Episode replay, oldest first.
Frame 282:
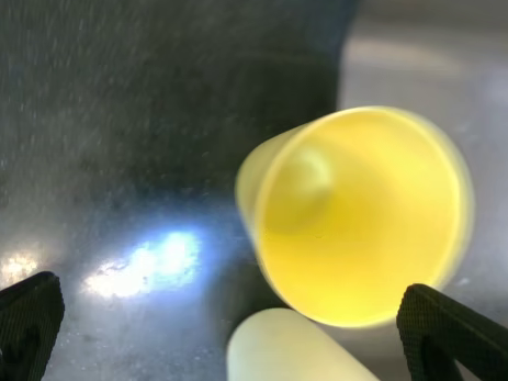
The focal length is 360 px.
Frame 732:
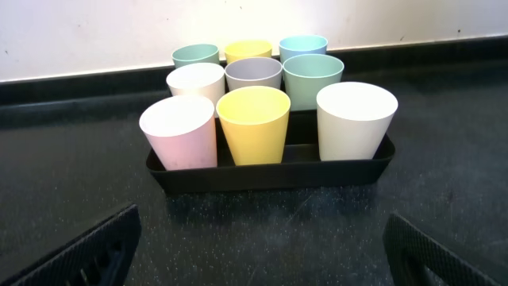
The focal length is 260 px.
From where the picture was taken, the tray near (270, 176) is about 27.1 cm away.
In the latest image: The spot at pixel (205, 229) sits 25.4 cm from the camera.
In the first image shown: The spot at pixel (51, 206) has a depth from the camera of 17.1 cm.
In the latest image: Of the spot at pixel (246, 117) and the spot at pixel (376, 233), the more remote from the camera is the spot at pixel (246, 117).
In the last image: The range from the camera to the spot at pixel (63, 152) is 37.0 cm.
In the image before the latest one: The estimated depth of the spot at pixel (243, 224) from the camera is 20.1 cm.
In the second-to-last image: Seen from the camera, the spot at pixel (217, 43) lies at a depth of 18.6 cm.
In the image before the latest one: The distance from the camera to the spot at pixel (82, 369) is 18.4 cm.
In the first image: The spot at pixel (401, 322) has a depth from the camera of 9.6 cm.
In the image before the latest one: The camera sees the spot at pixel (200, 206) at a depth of 19.4 cm.
